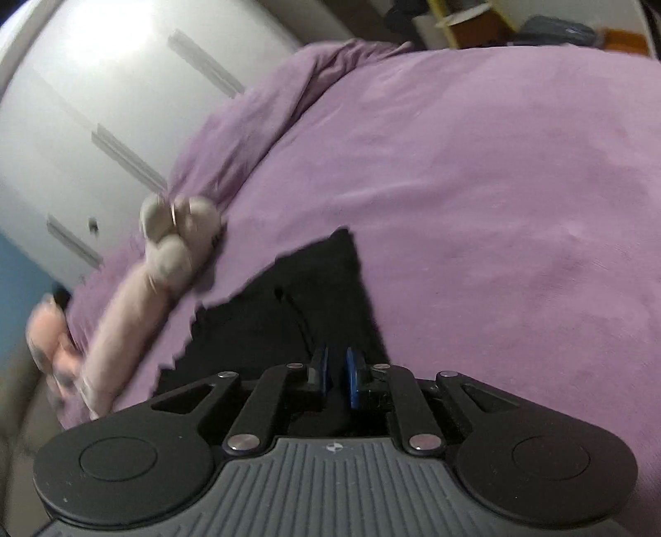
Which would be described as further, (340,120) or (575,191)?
(340,120)

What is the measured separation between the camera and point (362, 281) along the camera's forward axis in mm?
202

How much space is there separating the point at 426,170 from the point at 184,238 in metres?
0.400

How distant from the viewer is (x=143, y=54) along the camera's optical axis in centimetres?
125.3

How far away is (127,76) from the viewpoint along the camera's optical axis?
1.290 metres

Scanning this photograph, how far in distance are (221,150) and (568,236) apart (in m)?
0.767

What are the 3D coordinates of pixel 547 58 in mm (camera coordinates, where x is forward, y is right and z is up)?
(181, 203, 212)

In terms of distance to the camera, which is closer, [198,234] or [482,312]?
[482,312]

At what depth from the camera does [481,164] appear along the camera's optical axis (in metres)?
0.179

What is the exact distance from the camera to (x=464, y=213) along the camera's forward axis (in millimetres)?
169

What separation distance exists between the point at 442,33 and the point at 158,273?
76.34 inches

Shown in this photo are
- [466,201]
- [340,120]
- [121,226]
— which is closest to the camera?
[466,201]

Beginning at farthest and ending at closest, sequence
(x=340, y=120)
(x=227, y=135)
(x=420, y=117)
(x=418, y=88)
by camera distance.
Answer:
1. (x=227, y=135)
2. (x=340, y=120)
3. (x=418, y=88)
4. (x=420, y=117)

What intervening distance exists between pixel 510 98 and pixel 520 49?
0.134 meters

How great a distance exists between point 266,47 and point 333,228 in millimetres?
1910

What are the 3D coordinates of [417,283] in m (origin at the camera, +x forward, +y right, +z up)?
(0.168, 0.046, -0.002)

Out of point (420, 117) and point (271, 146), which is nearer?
point (420, 117)

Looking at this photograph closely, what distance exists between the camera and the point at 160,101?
1.468m

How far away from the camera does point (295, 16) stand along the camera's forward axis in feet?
8.272

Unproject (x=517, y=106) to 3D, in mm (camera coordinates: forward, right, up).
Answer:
(180, 142, 136)

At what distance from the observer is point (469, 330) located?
130 millimetres

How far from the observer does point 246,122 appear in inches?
27.37

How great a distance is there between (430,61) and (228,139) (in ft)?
1.750
